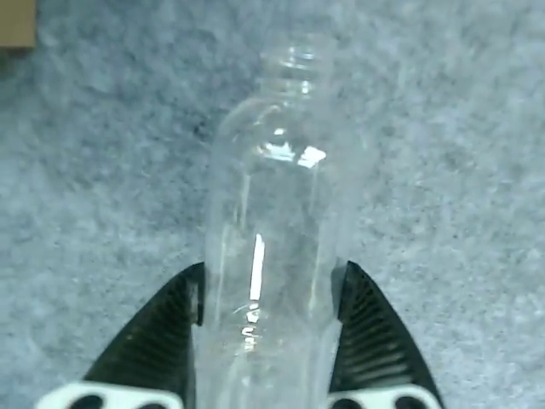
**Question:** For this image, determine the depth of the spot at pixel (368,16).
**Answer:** roughly 10.7 cm

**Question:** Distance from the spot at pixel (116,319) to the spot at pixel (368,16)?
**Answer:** roughly 13.5 cm

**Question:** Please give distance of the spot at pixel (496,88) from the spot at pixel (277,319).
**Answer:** roughly 10.3 cm

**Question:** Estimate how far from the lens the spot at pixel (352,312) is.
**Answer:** roughly 10.3 cm

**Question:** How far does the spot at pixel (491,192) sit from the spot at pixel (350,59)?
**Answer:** roughly 6.4 cm

